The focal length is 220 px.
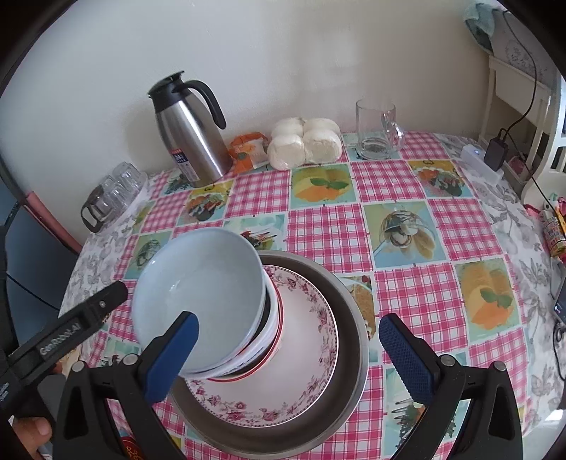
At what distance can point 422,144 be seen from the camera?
395mm

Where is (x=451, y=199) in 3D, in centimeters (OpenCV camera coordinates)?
(29.7, -9.0, 30.2)

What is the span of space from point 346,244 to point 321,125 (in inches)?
9.98

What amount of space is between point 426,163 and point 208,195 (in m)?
0.48

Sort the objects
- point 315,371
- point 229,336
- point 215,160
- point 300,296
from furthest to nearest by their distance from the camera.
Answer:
point 215,160, point 300,296, point 315,371, point 229,336

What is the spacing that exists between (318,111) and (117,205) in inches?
24.59

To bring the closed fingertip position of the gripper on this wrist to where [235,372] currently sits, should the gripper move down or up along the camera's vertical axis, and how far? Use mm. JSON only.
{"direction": "down", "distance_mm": 58}

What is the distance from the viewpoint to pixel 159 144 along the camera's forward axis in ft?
1.78

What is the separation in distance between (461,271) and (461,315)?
0.07 metres

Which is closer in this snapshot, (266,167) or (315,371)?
(315,371)

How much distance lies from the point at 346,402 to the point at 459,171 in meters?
0.47

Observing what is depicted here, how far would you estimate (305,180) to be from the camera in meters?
0.40

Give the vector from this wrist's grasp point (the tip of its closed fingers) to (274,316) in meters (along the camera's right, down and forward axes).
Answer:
(-0.009, 0.009, 0.015)

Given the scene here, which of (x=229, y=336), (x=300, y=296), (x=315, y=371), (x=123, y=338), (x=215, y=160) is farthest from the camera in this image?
(x=215, y=160)

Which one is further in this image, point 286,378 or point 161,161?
point 161,161

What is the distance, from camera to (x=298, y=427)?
156 millimetres

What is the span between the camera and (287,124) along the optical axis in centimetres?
41.1

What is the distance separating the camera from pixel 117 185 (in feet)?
1.57

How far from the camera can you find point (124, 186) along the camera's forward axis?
0.51 m

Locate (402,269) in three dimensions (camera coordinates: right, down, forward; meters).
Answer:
(0.156, 0.027, 0.266)

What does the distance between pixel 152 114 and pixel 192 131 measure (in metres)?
0.26

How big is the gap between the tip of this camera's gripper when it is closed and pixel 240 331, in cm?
3.5

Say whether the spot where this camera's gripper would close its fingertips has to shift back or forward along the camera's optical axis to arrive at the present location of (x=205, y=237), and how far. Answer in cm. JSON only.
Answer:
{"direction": "forward", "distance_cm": 4.4}

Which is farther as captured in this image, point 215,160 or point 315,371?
point 215,160

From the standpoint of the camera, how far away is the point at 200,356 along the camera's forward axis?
5.09 inches

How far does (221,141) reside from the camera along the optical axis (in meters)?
0.45

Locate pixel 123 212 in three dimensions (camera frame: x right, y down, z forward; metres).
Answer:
(-0.498, -0.113, 0.521)
